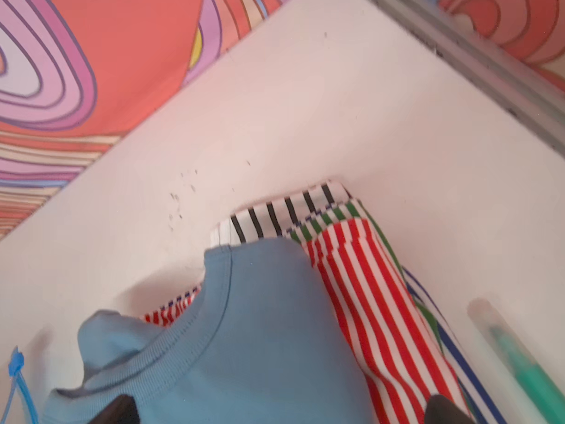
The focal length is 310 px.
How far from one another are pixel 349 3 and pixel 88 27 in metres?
0.321

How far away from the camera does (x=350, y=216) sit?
234mm

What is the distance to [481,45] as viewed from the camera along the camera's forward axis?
32.7 centimetres

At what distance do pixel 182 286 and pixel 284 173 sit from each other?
15.2 cm

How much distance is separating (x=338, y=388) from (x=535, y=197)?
19.3 centimetres

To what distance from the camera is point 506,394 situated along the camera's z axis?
0.185 metres

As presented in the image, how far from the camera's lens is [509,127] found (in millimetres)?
258

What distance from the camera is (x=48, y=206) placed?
18.94 inches

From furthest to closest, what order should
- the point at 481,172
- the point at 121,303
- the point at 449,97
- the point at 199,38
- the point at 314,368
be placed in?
the point at 199,38 → the point at 121,303 → the point at 449,97 → the point at 481,172 → the point at 314,368

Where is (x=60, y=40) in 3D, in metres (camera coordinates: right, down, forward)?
(-0.271, -0.194, 0.393)

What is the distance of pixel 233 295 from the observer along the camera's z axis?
0.683ft

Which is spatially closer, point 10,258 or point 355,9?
point 355,9

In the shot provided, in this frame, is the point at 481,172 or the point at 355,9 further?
the point at 355,9

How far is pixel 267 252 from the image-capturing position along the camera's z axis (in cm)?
21.6

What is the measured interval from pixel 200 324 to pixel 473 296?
0.623 ft

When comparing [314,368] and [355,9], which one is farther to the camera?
[355,9]

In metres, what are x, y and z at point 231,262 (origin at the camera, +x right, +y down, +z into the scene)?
(-0.037, 0.034, 0.220)

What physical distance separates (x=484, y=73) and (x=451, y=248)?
0.543 ft

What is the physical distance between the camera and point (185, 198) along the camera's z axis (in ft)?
1.206

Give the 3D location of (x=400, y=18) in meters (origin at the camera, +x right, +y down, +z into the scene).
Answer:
(0.137, -0.207, 0.377)

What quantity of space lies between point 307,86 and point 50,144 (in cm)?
38.9

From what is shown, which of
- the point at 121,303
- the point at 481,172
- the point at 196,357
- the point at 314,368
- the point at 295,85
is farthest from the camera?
the point at 295,85

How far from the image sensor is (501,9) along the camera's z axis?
30.0cm
